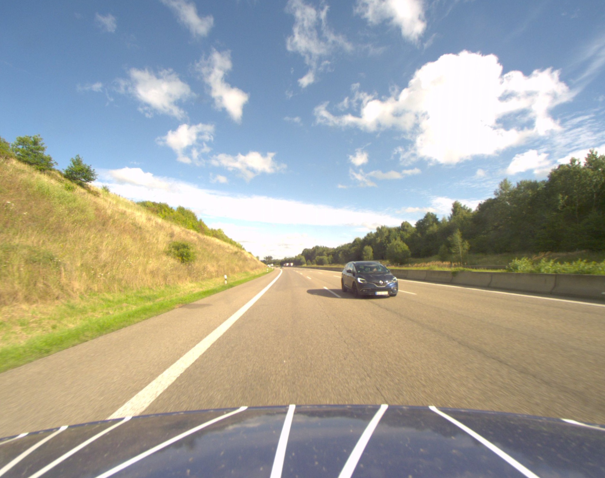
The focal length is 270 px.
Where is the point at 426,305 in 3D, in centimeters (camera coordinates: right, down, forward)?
(463, 254, 1027)

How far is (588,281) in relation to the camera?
10131 mm

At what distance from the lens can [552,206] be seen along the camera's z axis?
52.3m

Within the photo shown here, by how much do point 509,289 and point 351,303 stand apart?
27.3 feet

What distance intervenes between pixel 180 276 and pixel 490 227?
237 feet

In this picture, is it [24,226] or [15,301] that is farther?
[24,226]

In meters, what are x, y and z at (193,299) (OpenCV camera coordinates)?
(-5.54, 3.08, 13.28)

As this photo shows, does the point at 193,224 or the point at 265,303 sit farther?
the point at 193,224

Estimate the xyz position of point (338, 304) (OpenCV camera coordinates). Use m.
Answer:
(1.44, 2.71, 10.94)

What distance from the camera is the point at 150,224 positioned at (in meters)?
34.0

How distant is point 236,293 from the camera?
16.3 meters

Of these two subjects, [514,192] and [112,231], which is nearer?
[112,231]

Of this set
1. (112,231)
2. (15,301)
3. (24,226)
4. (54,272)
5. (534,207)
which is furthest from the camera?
(534,207)

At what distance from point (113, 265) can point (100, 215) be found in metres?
11.6

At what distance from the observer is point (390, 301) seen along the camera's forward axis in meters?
11.4

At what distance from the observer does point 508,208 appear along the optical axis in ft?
206

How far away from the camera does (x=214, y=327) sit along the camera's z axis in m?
7.32

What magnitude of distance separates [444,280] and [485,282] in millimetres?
4113

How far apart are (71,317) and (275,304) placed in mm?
7359

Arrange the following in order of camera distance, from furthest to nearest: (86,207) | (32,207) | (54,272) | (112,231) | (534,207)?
(534,207) → (112,231) → (86,207) → (32,207) → (54,272)

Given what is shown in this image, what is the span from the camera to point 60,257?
12.7 metres

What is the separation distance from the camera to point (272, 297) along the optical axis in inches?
553

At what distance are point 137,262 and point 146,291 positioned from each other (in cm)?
423
